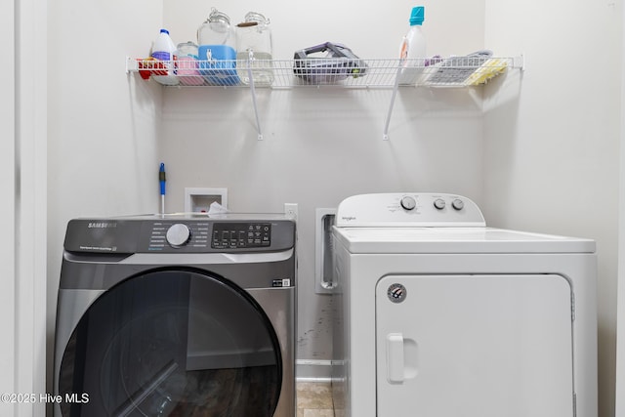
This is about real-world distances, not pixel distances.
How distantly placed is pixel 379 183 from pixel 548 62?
0.80 m

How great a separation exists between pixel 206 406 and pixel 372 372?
48 cm

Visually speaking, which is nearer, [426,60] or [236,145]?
[426,60]

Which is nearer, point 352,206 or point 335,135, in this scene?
point 352,206

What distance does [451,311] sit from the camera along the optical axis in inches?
27.8

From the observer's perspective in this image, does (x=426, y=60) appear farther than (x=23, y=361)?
Yes

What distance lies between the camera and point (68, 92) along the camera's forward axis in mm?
961

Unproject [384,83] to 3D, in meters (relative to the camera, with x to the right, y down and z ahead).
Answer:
(0.37, -0.64, 1.51)

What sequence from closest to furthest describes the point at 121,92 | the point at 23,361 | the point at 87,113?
1. the point at 23,361
2. the point at 87,113
3. the point at 121,92

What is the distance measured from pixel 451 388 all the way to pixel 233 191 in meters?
1.24

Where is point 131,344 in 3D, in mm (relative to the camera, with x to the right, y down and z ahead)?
(-497, 372, 812)

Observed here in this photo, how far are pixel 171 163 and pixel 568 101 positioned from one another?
66.7 inches

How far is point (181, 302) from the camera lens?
0.81 m

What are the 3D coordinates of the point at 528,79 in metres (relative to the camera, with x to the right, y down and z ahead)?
(0.86, -0.51, 1.18)

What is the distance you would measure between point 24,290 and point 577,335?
137 centimetres

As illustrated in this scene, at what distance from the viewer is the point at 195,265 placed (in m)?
0.81

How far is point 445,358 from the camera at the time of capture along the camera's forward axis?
70cm

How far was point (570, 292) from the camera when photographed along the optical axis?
0.71 m

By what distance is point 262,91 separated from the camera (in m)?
1.55

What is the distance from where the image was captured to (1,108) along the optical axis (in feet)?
2.30

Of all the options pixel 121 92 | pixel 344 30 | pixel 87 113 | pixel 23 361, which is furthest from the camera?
pixel 344 30

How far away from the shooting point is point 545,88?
1.08 m

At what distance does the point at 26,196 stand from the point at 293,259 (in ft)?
2.33
